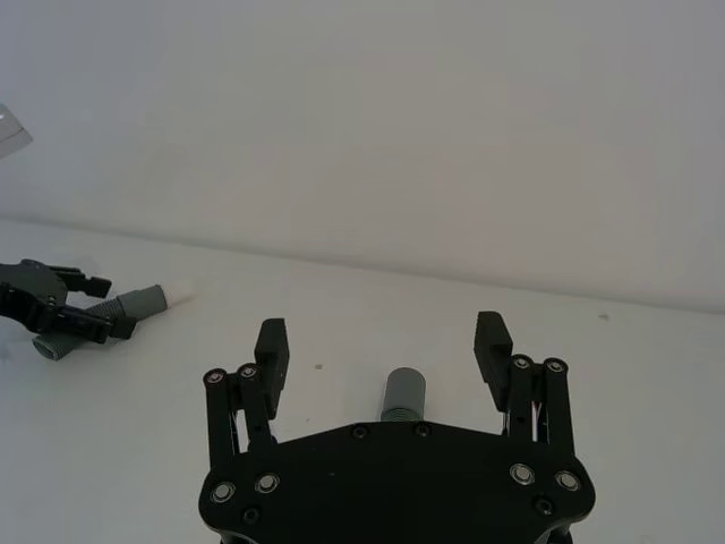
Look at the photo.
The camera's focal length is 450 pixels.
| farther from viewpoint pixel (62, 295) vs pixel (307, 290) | Pixel (307, 290). |
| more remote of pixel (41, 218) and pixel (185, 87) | Pixel (41, 218). |
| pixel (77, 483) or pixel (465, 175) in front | Pixel (77, 483). |
